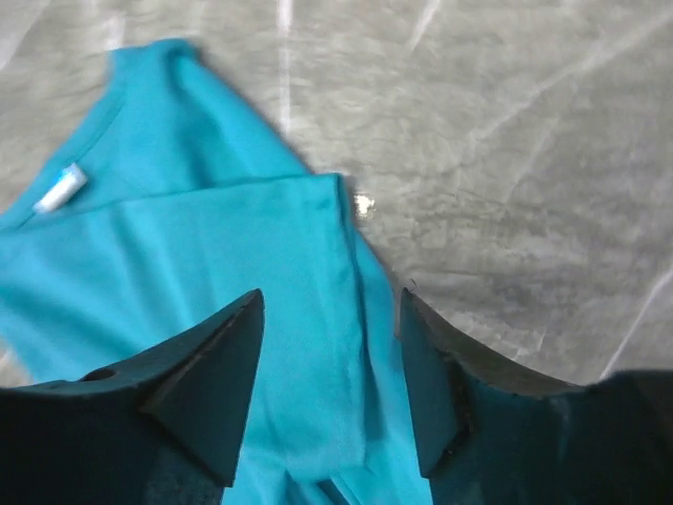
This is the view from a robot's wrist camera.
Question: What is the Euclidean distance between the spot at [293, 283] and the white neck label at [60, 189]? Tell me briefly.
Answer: Somewhere around 148 mm.

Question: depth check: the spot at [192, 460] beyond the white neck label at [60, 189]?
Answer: no

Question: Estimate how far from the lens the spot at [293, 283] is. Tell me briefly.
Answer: It's 209 mm away.

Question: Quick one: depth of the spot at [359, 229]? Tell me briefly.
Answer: About 208 mm.

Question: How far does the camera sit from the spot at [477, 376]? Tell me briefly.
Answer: Approximately 75 mm.

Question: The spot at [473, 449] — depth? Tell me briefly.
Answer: Around 64 mm.

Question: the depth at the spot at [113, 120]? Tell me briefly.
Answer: It's 227 mm away.

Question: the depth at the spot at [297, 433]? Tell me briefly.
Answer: Close to 205 mm.

